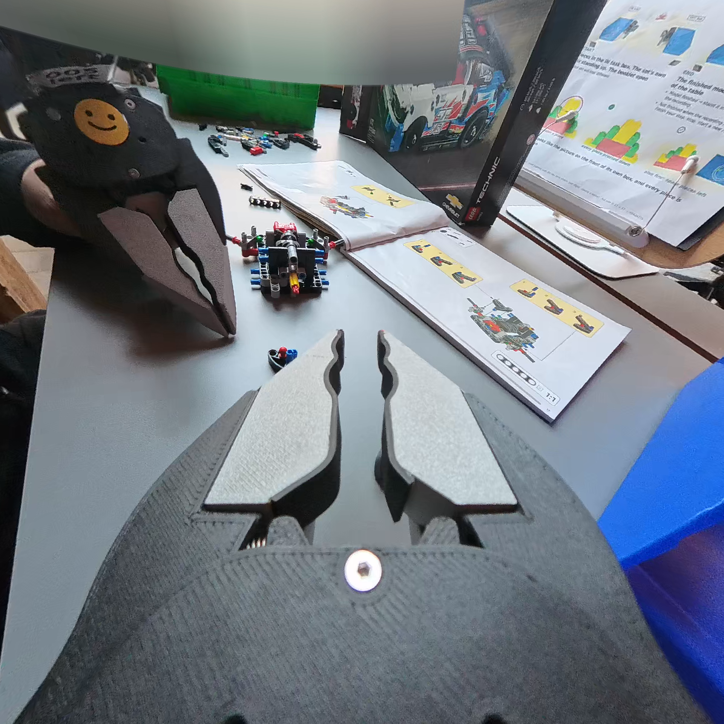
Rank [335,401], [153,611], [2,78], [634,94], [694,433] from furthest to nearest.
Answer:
[2,78] > [634,94] > [694,433] > [335,401] > [153,611]

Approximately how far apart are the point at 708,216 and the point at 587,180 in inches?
5.22

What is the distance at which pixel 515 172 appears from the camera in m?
0.424

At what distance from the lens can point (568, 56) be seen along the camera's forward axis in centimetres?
33.7

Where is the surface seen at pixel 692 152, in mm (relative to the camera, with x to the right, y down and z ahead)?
(372, -236, 343)

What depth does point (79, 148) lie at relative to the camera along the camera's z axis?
177 mm

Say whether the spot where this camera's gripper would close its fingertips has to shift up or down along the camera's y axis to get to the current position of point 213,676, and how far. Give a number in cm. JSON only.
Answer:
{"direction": "down", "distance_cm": 5.5}

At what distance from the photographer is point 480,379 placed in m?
0.255

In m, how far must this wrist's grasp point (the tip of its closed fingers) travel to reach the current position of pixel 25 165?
0.283

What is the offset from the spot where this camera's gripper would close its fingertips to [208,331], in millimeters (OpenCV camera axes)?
(-119, -10, 82)

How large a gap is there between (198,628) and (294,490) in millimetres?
26

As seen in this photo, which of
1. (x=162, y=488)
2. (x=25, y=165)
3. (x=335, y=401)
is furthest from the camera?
(x=25, y=165)

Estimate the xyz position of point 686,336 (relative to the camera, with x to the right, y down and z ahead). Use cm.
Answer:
(39.0, -3.1, 36.5)

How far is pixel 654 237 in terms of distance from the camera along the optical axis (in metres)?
0.357

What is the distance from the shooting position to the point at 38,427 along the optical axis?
16.8 centimetres

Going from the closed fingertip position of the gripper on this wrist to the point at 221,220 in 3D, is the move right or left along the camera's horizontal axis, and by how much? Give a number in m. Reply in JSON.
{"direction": "left", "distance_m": 0.101}

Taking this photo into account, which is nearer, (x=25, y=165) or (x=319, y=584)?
(x=319, y=584)

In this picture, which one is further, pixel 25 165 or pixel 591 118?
pixel 591 118

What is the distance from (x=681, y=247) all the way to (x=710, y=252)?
0.025m

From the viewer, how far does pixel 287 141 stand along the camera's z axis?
0.548 meters

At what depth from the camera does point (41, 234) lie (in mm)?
251

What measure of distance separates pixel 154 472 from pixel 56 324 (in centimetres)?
14.4

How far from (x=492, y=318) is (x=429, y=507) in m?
0.279

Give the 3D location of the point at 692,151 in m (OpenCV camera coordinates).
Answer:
(0.372, -0.237, 0.343)

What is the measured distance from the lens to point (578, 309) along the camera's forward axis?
34.8 cm

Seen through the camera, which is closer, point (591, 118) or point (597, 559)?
point (597, 559)

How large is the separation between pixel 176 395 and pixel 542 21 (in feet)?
1.606
